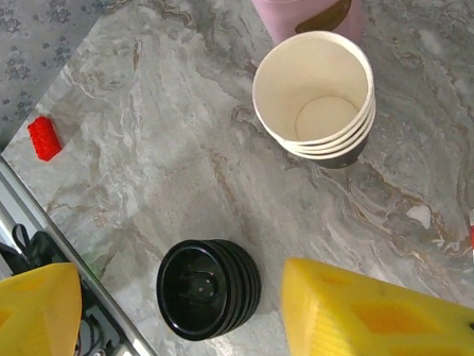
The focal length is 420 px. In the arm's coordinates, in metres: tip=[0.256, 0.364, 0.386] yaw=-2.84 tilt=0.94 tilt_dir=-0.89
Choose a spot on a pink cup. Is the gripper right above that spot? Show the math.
Pink cup: at (325, 3)
Where the gripper would land: (356, 292)
Offset right in the image ≈ 0.028 m, after correcting for the viewing angle (in raw pixels, the point is left of the landing spot)
Offset up in the image ≈ 0.239 m
Image right, in the arm's axes = (cos(yaw), sin(yaw)) = (cos(-2.84), sin(-2.84)) = (-0.955, -0.297)
Image up, in the arm's axes = (-sin(yaw), cos(yaw)) = (0.297, -0.955)
Move = offset right × image right + offset up × image up = 0.028 × (-0.955, -0.297) + 0.239 × (0.297, -0.955) = (0.044, -0.237) m
Target = tip + move = (0.256, 0.364) + (0.044, -0.237) = (0.300, 0.127) m
Length of the move = √(0.044² + (-0.237)²) = 0.241 m
Lined up (within 0.02 m)? 0.241 ≥ 0.02, so no
